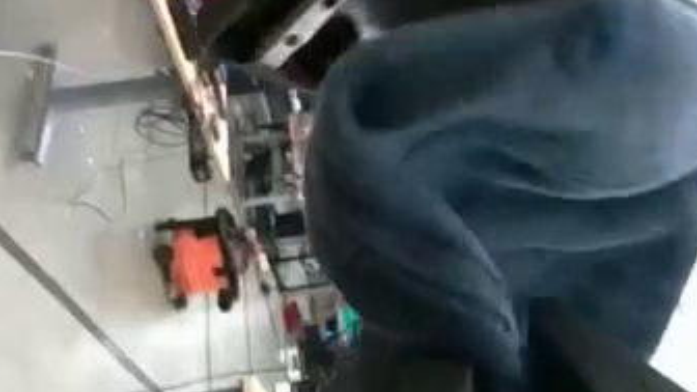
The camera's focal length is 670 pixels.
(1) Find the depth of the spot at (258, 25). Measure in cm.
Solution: Maybe 23.4 cm.
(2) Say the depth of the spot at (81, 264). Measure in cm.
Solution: Maybe 330.9 cm.
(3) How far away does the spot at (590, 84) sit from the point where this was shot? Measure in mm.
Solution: About 106 mm from the camera.
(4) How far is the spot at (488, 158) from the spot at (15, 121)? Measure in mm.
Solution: approx 3114 mm
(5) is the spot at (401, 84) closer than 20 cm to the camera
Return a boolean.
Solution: True
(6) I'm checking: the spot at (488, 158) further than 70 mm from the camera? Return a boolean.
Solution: True
